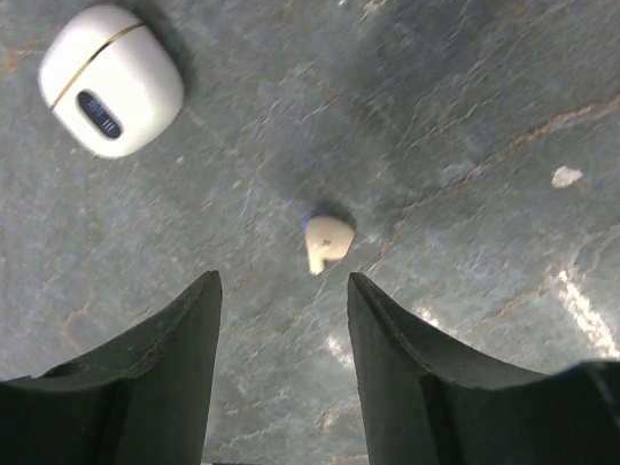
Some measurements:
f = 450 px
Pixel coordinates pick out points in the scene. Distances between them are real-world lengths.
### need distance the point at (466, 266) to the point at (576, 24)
Roughly 3.2 inches.

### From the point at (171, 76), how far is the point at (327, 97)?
Roughly 2.0 inches.

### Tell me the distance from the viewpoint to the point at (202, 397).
Roughly 4.4 inches.

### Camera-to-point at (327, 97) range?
Roughly 5.5 inches.

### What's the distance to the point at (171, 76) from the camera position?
Roughly 5.7 inches.

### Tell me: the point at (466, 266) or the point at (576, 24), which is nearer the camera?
The point at (576, 24).

